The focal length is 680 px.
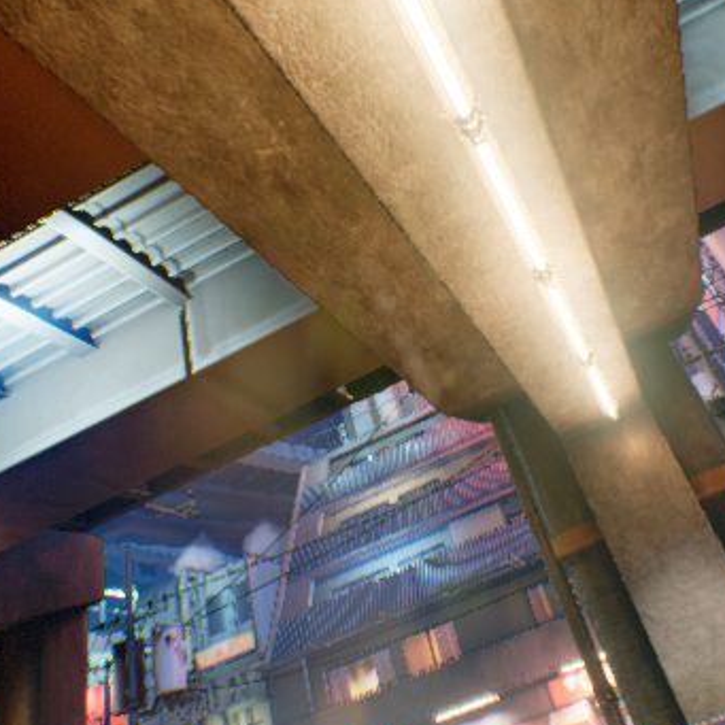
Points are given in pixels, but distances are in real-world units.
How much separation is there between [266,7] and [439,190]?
221cm

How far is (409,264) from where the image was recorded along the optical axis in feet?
24.5

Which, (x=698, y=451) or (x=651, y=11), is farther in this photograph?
(x=698, y=451)

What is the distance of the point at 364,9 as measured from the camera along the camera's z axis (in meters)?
4.06

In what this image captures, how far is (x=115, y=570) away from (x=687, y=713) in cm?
6140

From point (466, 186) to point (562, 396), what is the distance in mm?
5240

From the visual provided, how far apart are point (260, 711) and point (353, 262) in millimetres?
26403

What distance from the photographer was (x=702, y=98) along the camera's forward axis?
7.72 m

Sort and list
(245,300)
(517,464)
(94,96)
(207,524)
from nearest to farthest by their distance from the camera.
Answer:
1. (94,96)
2. (245,300)
3. (517,464)
4. (207,524)

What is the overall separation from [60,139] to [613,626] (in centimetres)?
990

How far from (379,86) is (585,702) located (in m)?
22.4

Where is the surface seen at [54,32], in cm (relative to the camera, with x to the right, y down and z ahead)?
(-202, -219, 441)

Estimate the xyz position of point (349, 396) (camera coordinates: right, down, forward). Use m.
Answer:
(-0.21, 0.63, 14.76)

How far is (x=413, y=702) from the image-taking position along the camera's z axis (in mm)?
23481

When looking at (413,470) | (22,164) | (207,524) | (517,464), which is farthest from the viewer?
(207,524)

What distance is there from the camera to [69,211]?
8.42 m

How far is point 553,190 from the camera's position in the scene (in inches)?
235

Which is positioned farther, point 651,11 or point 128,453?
point 128,453

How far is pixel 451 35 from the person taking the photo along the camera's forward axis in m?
4.35

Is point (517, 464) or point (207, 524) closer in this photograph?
point (517, 464)

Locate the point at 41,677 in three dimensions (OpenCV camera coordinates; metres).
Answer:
(-6.44, 6.25, 15.30)

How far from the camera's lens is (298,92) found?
4490mm

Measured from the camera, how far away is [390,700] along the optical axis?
23847 millimetres
